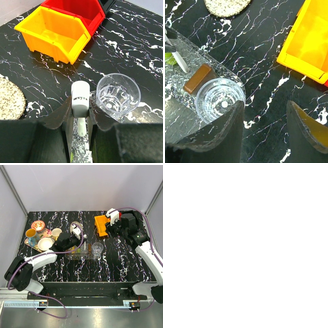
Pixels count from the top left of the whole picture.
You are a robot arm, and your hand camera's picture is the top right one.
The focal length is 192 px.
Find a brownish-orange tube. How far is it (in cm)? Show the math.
Position in the image: (198, 78)
Endpoints: (188, 92), (212, 68)
Apparent span = sqrt((212 - 188)**2 + (92 - 68)**2) = 34 px
Actual span ~ 5.9 cm
Depth = focal length * actual span / apparent span = 192 * 5.9 / 34 = 33.3 cm
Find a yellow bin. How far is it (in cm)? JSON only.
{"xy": [320, 35], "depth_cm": 48.2}
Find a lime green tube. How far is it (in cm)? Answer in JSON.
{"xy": [168, 58], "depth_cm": 34.7}
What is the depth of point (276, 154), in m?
0.41
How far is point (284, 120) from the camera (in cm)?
43.0
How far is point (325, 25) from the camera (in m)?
0.49
